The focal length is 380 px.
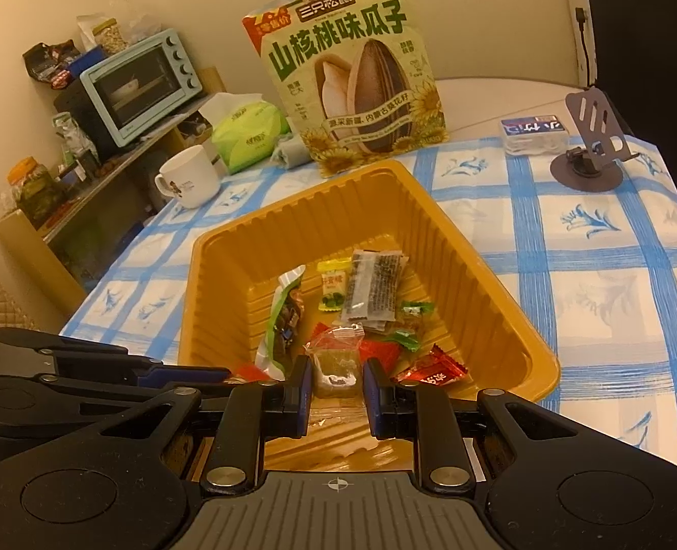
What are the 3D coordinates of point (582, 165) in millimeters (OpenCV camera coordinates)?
(275, -123, 353)

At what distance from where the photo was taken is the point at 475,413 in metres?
0.085

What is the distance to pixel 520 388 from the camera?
0.159 meters

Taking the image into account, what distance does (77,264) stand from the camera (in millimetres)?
1111

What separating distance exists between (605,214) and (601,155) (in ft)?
0.205

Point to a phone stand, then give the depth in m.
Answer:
(591, 147), 0.300 m

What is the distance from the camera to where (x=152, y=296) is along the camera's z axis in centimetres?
45.0

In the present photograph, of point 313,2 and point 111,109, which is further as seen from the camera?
point 111,109

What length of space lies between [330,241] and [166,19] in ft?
4.455

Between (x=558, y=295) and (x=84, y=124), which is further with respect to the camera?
(x=84, y=124)

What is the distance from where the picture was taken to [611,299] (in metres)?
0.238

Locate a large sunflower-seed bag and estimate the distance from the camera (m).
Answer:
(354, 75), 0.425 m

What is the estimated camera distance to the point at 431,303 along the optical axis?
0.281m

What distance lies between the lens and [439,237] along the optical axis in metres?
0.262

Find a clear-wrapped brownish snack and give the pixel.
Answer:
(336, 361)

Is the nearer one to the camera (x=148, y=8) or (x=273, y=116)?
(x=273, y=116)

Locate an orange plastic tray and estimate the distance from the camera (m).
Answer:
[492, 279], 0.211 m

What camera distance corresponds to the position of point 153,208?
1327 mm

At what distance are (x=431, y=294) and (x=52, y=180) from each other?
122.3cm

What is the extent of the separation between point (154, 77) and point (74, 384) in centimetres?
136.3

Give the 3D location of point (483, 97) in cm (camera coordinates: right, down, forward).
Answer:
(25.0, -30.6, 57.3)

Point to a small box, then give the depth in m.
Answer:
(535,131), 0.386 m
